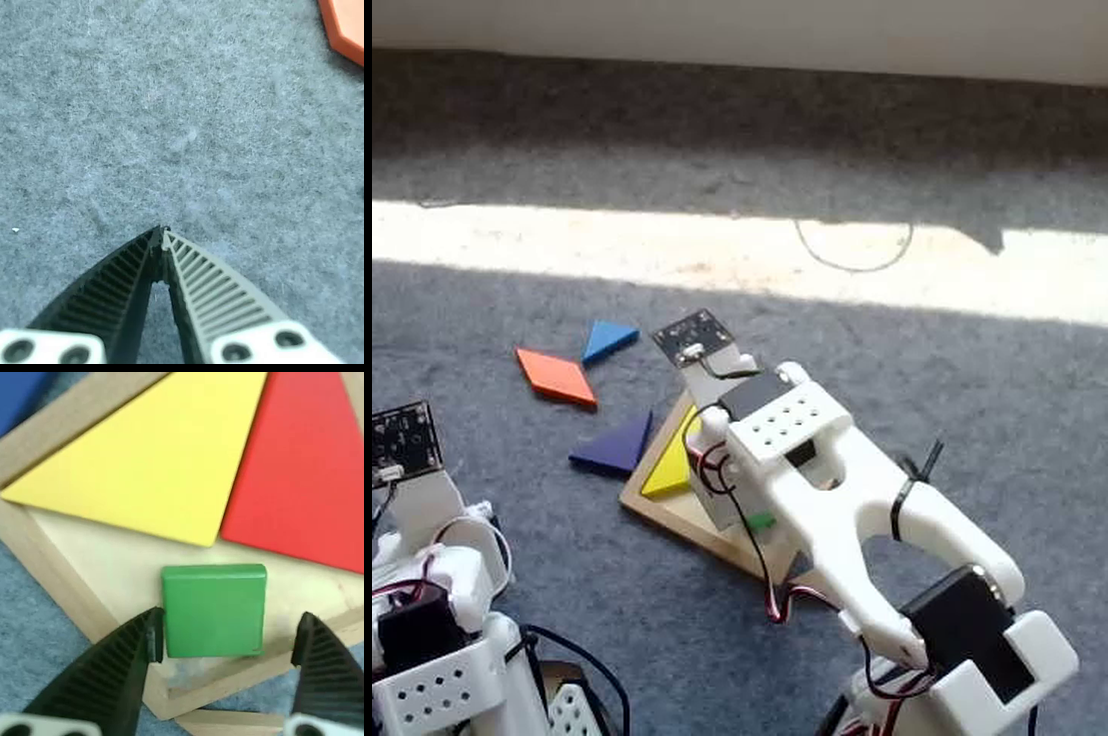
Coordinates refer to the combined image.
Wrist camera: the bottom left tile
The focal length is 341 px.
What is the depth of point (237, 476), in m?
0.10
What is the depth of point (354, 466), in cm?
10.0
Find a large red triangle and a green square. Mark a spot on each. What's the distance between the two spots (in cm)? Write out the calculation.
Large red triangle: at (316, 485), depth ≈ 10.2 cm
Green square: at (214, 611), depth ≈ 11.8 cm
Difference in the image plane ≈ 5.0 cm
Depth difference = 11.8 - 10.2 = 1.6 cm
Total distance = √(difference in the image plane² + depth difference²) = √(5.0² + 1.6²) = 5.2 cm
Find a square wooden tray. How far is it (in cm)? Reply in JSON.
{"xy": [51, 577], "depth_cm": 11.8}
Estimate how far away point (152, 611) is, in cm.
11.4
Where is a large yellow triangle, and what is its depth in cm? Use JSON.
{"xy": [149, 455], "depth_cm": 9.9}
